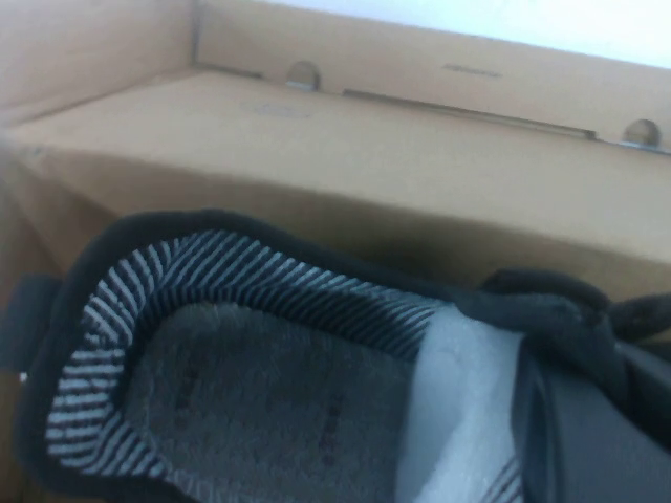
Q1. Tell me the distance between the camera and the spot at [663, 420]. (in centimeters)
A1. 8.6 cm.

